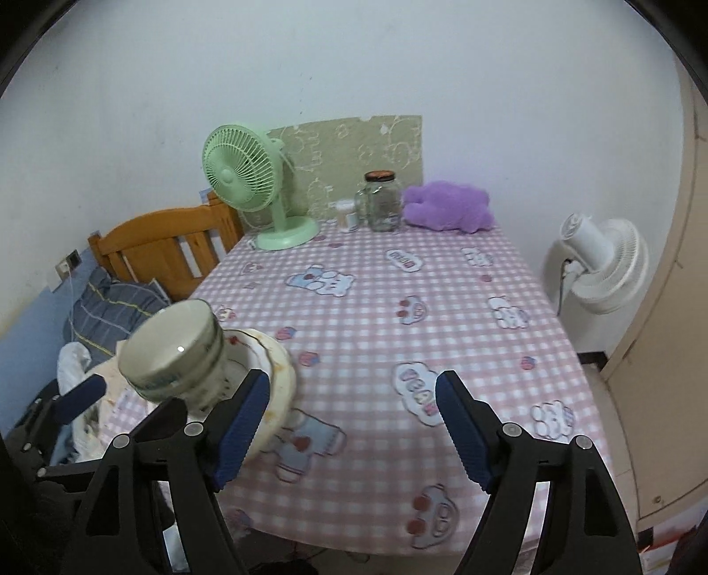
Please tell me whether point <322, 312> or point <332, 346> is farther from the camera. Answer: Point <322, 312>
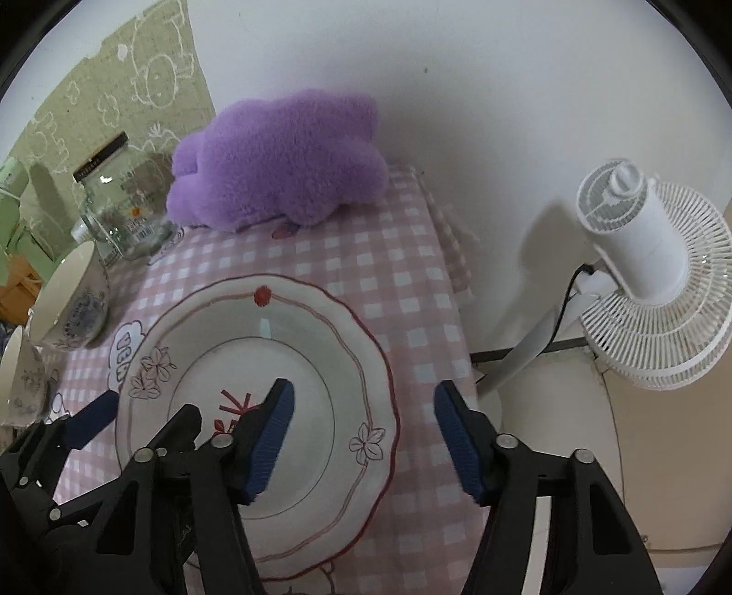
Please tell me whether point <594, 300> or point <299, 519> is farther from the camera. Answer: Point <594, 300>
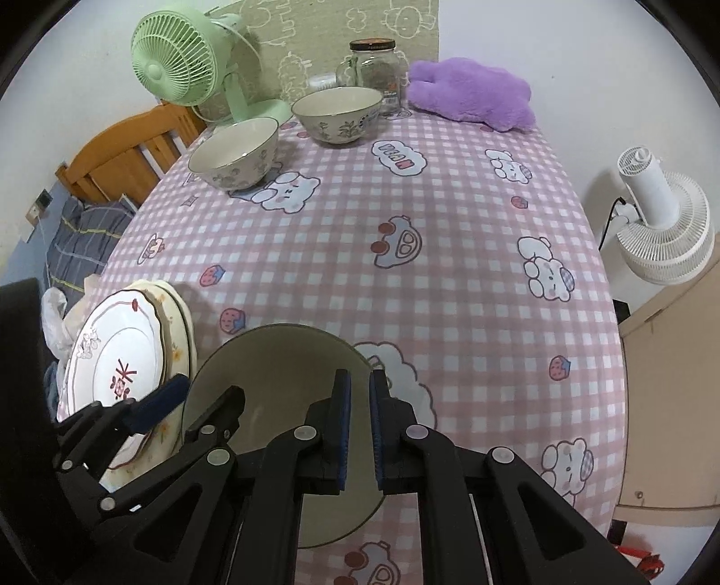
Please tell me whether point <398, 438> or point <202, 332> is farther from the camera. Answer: Point <202, 332>
